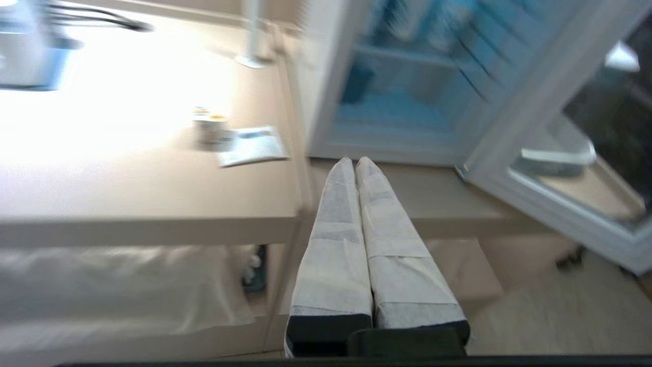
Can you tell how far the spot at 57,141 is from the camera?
I'd estimate 0.546m.
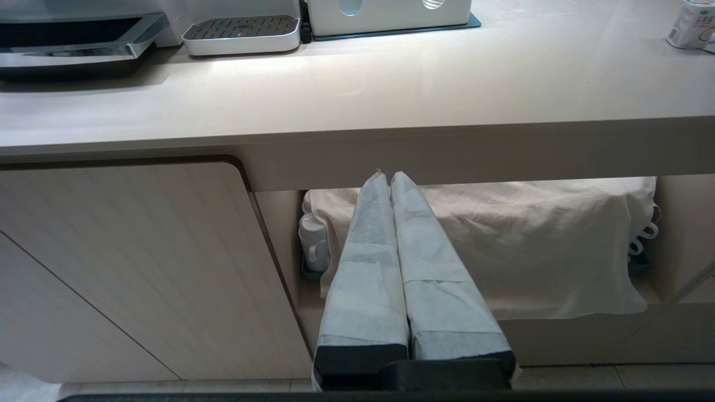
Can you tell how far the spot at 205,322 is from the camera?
I'd estimate 0.801m.
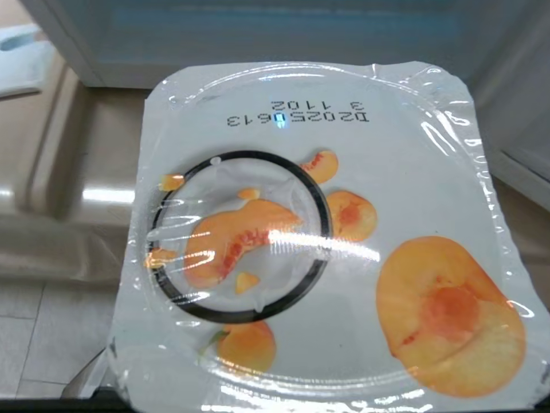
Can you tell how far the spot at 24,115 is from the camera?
I'd estimate 0.373m.
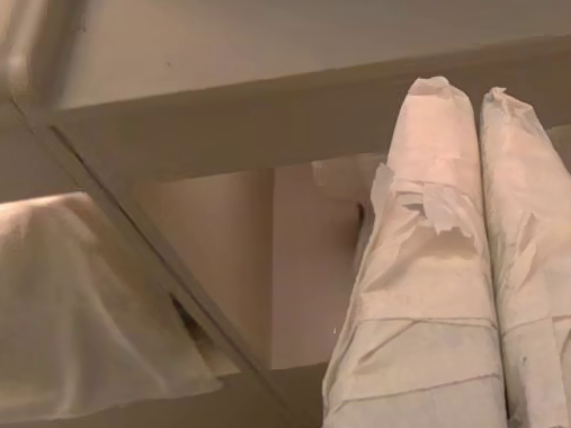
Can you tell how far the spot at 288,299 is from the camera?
I'd estimate 0.925m.
